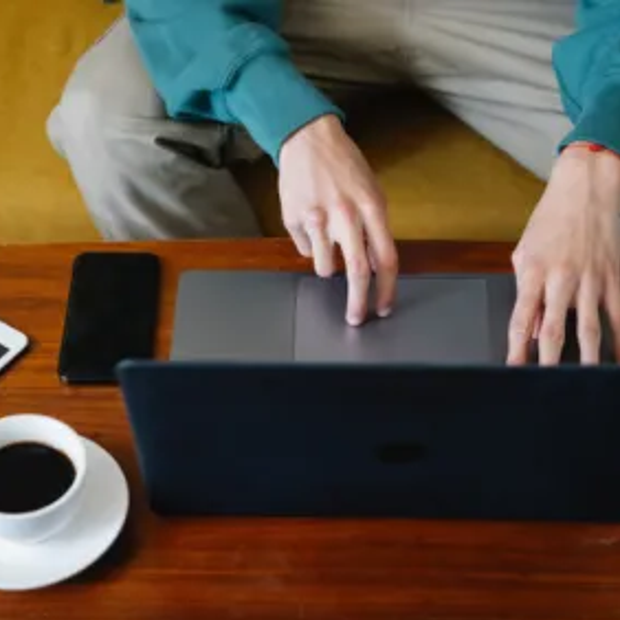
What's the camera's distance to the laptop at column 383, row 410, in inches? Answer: Looks like 48.6 inches.
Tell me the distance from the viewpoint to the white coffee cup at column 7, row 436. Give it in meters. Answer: It's 1.289 meters away.
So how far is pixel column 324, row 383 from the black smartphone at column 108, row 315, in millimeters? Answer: Just about 295 millimeters.
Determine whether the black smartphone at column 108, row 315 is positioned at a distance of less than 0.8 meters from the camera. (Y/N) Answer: N
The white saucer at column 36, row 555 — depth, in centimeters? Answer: 128.5 centimeters from the camera.
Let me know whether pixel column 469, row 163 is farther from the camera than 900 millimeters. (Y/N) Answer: Y
